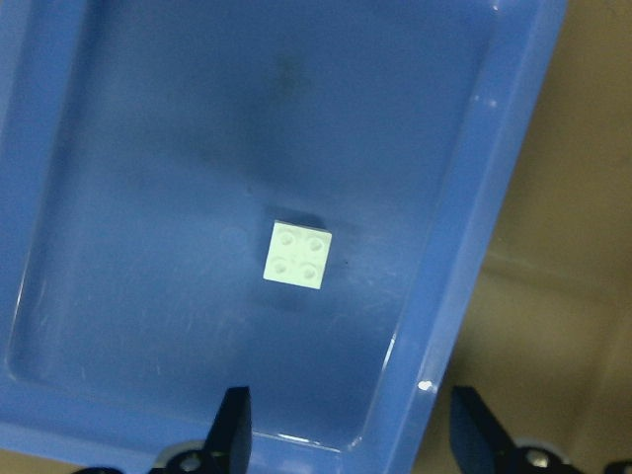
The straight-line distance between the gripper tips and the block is 107 mm.
